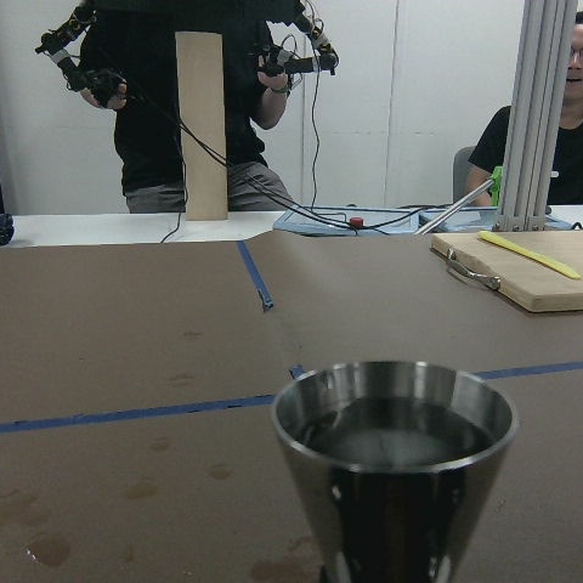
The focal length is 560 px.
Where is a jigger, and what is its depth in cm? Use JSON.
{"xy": [391, 509], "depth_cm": 15.9}
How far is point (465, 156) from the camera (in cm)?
209.1
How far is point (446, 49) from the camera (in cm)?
264.0
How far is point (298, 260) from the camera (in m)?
0.652
